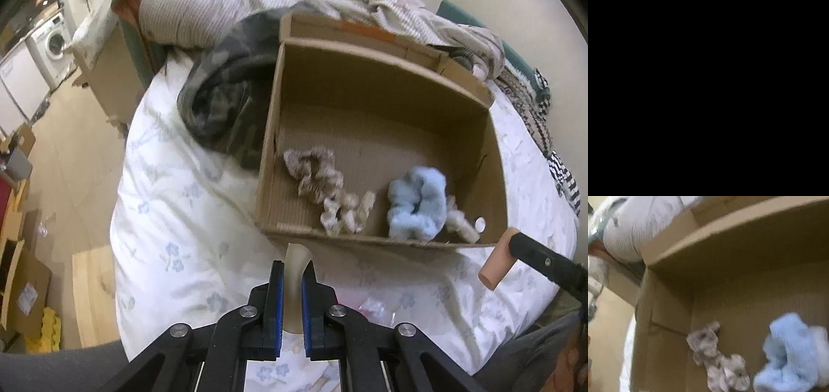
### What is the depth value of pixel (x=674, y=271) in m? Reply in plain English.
The distance between the lens and pixel (x=674, y=271) is 0.345 m.

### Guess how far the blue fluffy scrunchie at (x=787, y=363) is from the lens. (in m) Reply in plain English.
The estimated depth of the blue fluffy scrunchie at (x=787, y=363) from the camera is 0.213 m.

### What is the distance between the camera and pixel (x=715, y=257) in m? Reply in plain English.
Measured from the camera, pixel (x=715, y=257) is 0.305 m away.

